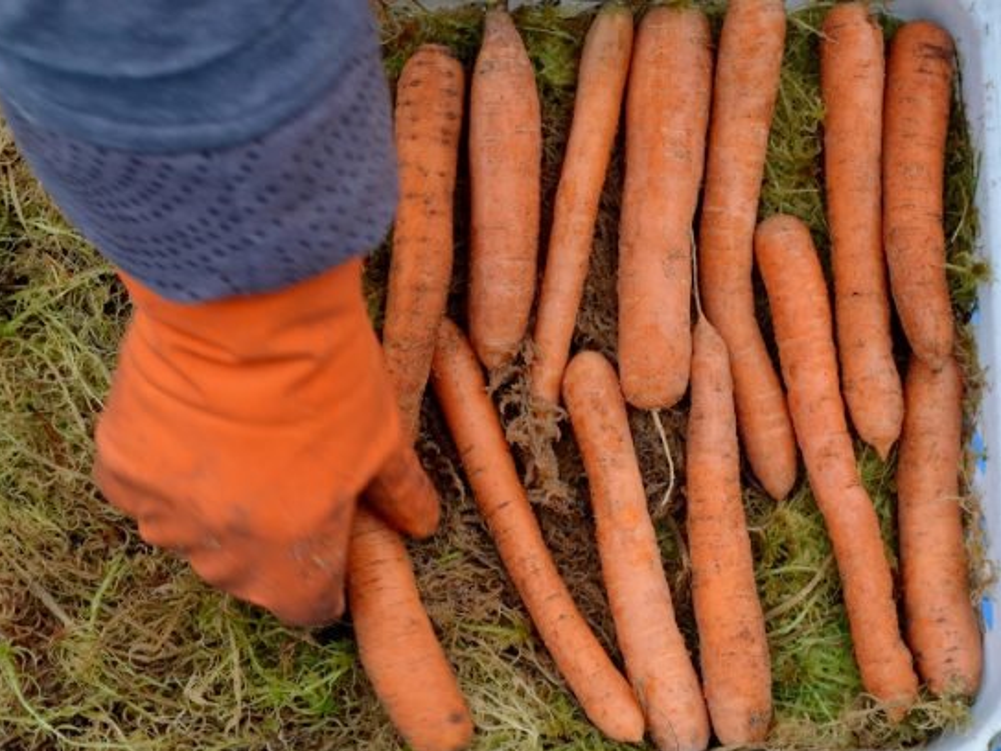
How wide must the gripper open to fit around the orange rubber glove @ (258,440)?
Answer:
11.3 cm.
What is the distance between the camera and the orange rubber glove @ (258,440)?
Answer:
76.0 cm.
